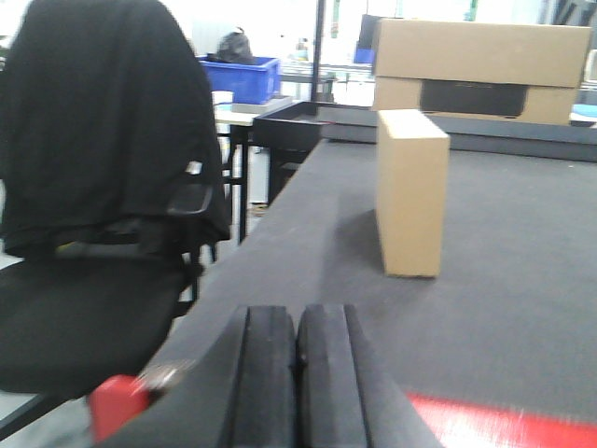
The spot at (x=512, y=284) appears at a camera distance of 496 millimetres.
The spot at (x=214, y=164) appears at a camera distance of 1274 millimetres.
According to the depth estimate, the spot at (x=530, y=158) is 1084 millimetres from the camera.
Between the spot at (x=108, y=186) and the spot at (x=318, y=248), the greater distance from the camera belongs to the spot at (x=108, y=186).
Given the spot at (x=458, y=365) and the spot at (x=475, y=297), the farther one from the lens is the spot at (x=475, y=297).
